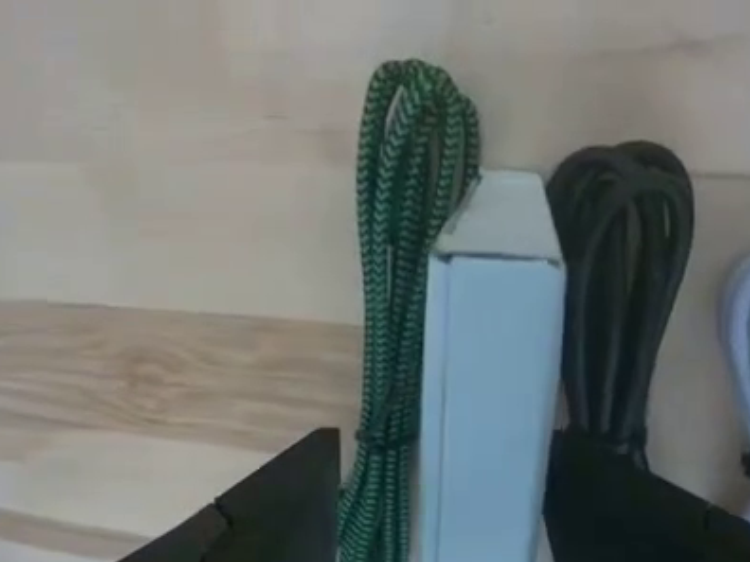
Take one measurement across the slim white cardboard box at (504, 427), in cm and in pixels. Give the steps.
Real size ≈ 1.7 cm
Endpoints: (422, 423), (550, 430)
Size in the image = √((550 − 422)² + (430 − 423)²) = 128 px
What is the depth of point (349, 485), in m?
0.17
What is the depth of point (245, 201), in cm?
16.8
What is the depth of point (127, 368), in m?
0.20
